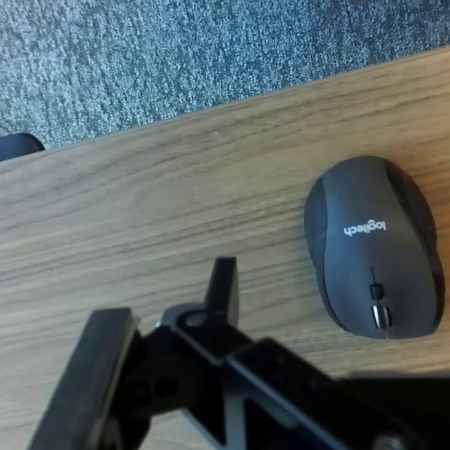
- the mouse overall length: 9.9cm
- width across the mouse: 6.2cm
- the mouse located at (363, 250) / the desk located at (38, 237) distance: 21.3cm
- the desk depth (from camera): 30.0cm
